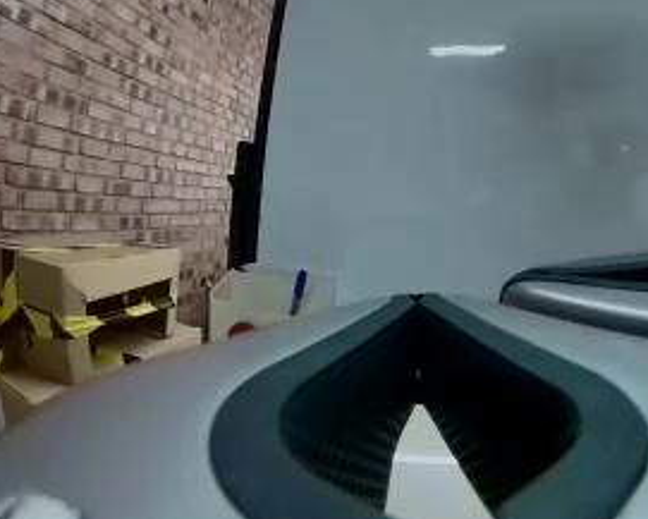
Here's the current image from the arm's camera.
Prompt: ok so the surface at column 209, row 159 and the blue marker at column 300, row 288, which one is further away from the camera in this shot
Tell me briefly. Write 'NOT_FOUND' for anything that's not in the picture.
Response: The surface at column 209, row 159.

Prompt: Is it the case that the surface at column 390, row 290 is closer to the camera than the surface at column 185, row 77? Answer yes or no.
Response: yes

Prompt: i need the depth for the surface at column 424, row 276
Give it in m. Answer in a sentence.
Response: The camera is 0.453 m from the surface at column 424, row 276.

